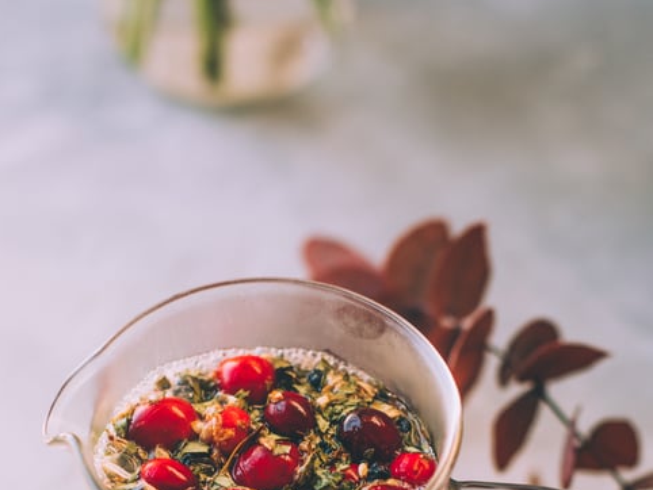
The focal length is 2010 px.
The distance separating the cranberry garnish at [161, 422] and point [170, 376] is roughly 1.2 inches.
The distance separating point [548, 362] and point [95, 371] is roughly 5.1 inches.
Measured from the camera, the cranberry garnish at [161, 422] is 19.8 inches away.
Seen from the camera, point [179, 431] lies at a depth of 19.8 inches.
